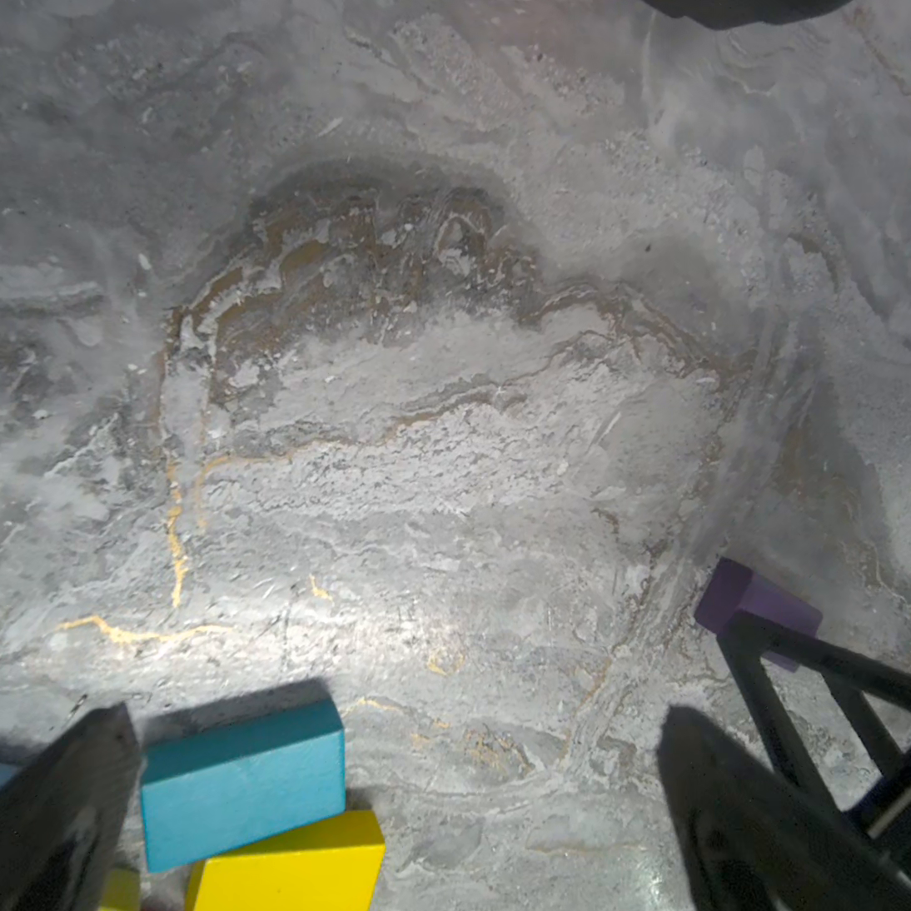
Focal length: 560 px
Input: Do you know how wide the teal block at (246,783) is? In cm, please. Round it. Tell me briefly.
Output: The span of the teal block at (246,783) from edge to edge is 3cm.
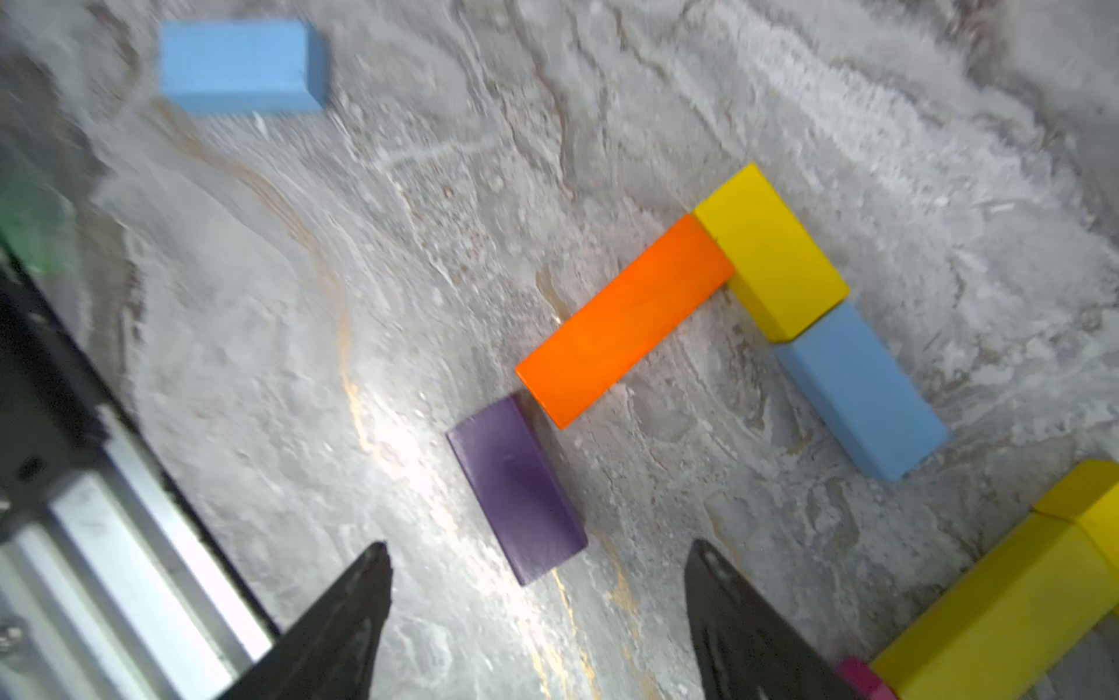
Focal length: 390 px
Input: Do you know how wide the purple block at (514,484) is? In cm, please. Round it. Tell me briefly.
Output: The span of the purple block at (514,484) from edge to edge is 3cm.
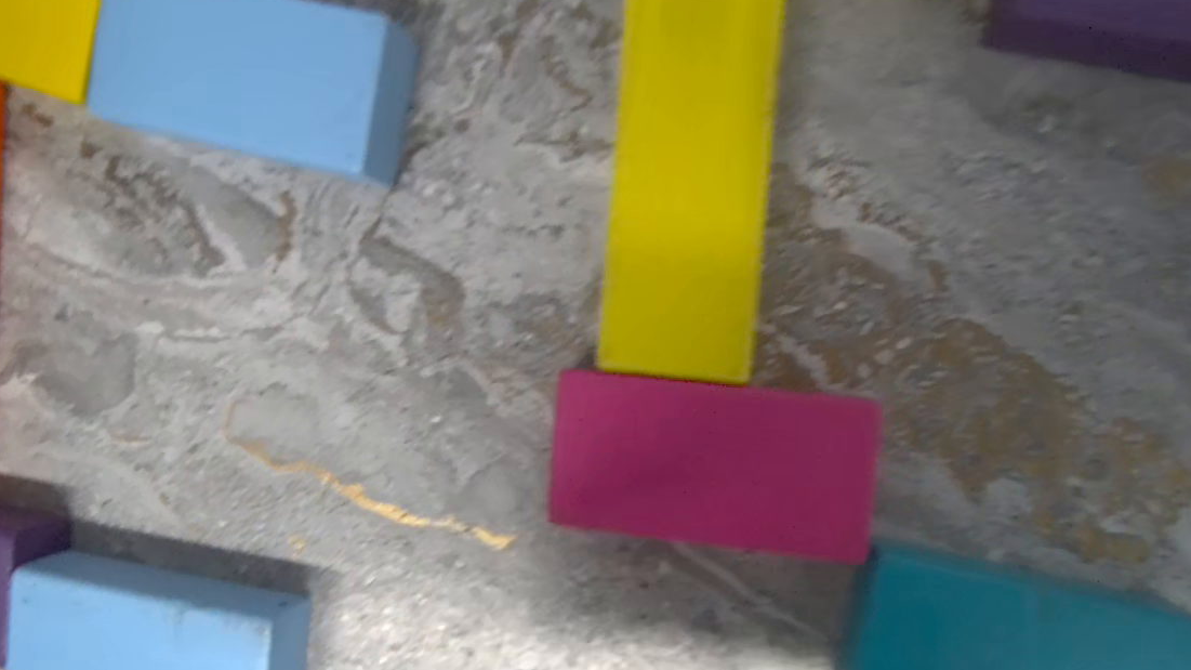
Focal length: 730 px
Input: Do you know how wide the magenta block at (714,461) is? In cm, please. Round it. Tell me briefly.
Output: The span of the magenta block at (714,461) from edge to edge is 3cm.
